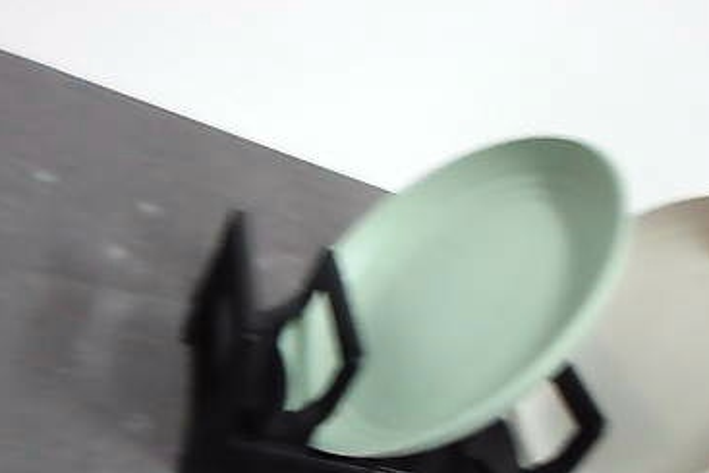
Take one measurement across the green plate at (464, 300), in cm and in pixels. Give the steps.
True size ≈ 18.5 cm
Opposite edges: (302, 415), (616, 174)
Size in pixels = √((616 - 302)² + (415 - 174)²) = 396 px
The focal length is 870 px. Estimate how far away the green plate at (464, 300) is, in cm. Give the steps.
Distance = focal length · true size / size in pixels = 870 · 18.5 / 396 = 40.6 cm
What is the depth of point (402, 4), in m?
0.730
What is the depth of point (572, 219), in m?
0.429
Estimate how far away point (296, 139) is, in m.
0.777
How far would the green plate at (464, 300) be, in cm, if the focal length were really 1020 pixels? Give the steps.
Distance = focal length · true size / size in pixels = 1020 · 18.5 / 396 = 47.7 cm
